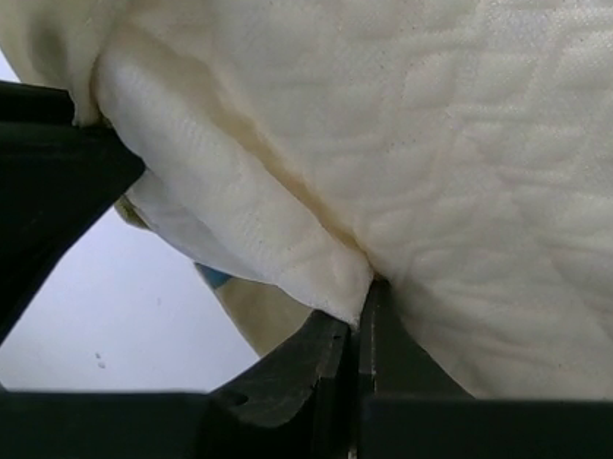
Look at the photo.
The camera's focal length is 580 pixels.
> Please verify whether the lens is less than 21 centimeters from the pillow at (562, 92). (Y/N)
Y
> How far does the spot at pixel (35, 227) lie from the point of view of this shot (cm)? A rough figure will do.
13 centimeters
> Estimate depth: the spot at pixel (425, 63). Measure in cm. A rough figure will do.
10 centimeters
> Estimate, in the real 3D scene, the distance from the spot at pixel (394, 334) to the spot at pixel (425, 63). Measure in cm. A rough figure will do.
5 centimeters
